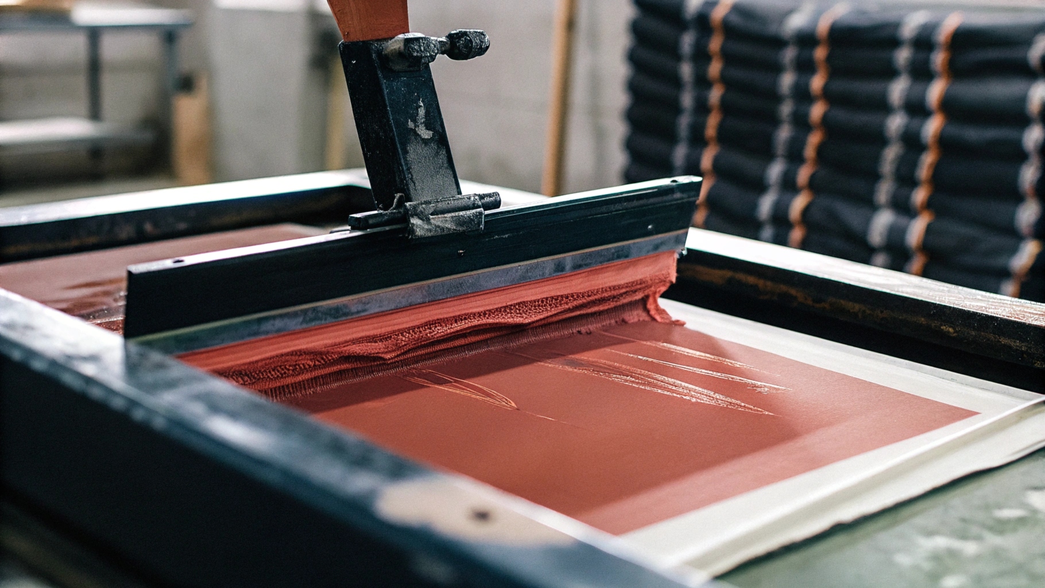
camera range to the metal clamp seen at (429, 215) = 0.952 m
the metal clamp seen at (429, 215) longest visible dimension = 0.105 m
